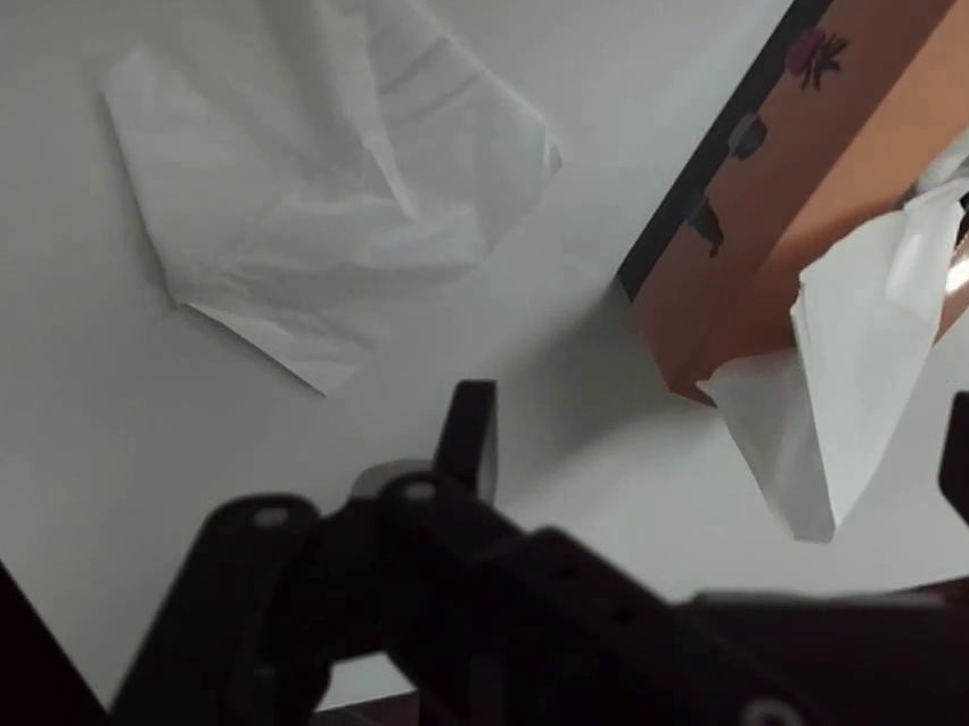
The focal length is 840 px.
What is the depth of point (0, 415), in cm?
50.2
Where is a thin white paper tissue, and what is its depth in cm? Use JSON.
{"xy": [312, 203], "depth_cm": 45.3}
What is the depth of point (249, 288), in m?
0.473
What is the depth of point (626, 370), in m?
0.557
